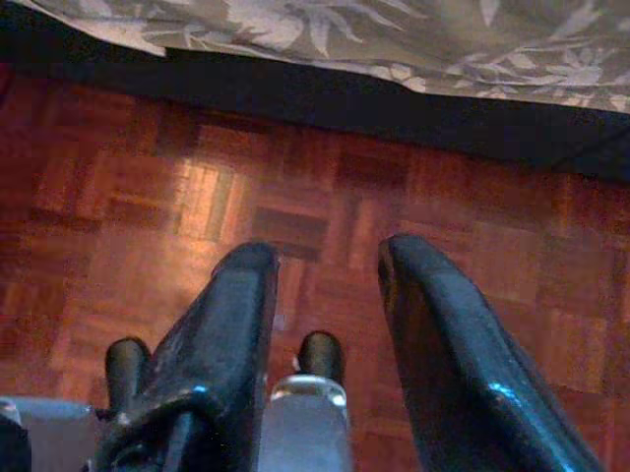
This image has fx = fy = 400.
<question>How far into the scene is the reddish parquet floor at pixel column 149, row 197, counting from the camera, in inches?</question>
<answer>26.7 inches</answer>
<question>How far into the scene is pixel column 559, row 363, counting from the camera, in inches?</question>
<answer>26.8 inches</answer>
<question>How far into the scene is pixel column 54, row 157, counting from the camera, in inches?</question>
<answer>26.8 inches</answer>
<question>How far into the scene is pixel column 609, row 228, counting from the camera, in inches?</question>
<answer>27.7 inches</answer>
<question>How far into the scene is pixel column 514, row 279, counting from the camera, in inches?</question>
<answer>27.3 inches</answer>
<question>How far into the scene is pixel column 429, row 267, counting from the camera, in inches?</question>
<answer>3.0 inches</answer>
